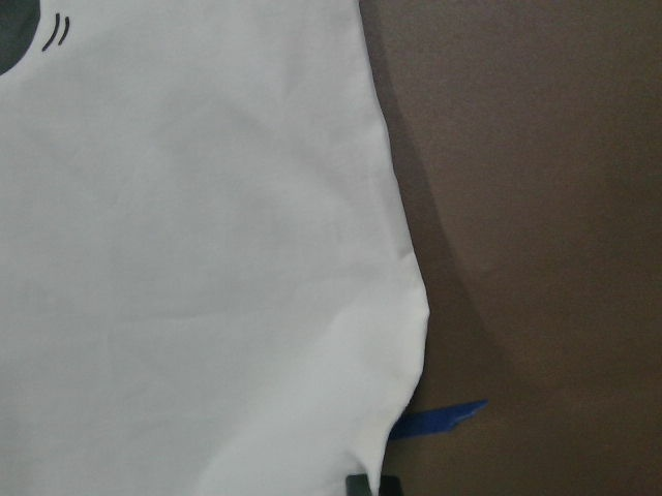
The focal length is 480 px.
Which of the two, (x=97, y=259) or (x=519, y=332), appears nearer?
(x=519, y=332)

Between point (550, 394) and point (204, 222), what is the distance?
17.0 centimetres

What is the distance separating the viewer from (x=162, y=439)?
0.229 m

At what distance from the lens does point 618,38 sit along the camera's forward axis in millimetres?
196

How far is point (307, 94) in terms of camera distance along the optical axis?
0.715 ft

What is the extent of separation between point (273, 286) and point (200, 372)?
2.16 inches

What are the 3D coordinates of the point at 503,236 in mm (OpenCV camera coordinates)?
(72, -4, 202)

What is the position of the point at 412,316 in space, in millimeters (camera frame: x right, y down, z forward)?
(34, 30, 204)

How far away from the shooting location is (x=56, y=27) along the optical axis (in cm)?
23.9

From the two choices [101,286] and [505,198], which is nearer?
[505,198]

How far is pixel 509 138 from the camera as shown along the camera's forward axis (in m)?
0.203

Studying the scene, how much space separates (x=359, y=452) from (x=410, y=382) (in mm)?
35

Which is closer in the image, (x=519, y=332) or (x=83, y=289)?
(x=519, y=332)

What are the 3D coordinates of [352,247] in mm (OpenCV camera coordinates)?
(9, 0, 211)

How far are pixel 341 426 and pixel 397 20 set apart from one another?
180mm

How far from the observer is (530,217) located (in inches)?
7.90

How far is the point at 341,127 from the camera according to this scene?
0.214 metres

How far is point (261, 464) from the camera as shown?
0.703 feet

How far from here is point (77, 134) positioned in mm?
236

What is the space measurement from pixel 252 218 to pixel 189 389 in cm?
8.7

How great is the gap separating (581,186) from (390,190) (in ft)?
0.257
